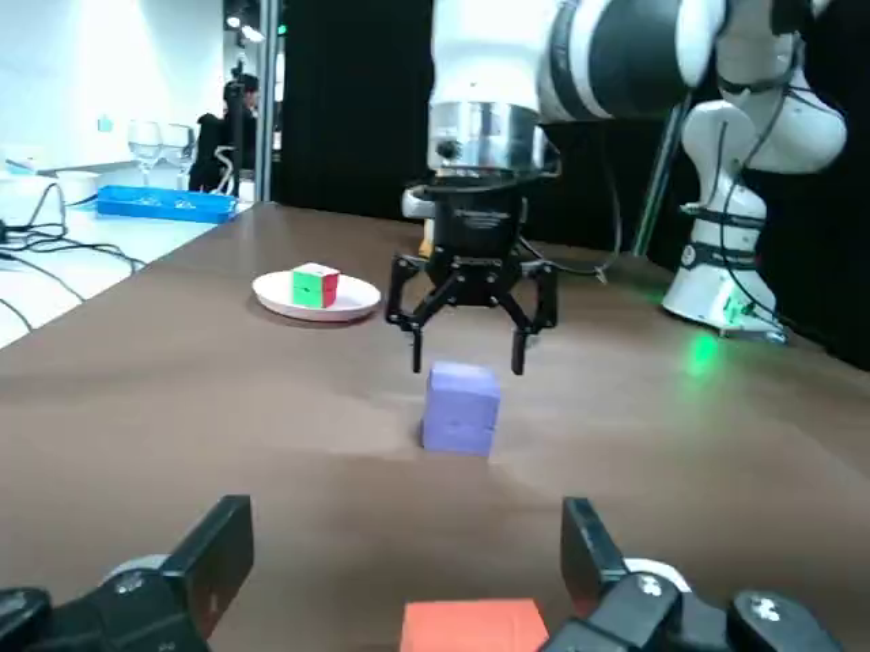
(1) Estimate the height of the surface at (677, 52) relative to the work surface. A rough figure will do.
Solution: around 36 centimetres
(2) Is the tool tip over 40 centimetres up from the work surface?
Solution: no
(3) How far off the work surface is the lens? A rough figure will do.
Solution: around 26 centimetres
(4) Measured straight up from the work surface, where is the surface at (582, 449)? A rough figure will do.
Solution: around 0 centimetres
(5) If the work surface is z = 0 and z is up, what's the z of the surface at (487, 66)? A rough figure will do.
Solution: around 32 centimetres
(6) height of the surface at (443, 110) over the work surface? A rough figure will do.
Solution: around 28 centimetres
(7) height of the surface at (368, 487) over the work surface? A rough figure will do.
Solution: around 0 centimetres
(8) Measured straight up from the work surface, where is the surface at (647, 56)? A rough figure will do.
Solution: around 36 centimetres
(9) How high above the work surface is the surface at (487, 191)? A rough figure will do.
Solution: around 22 centimetres
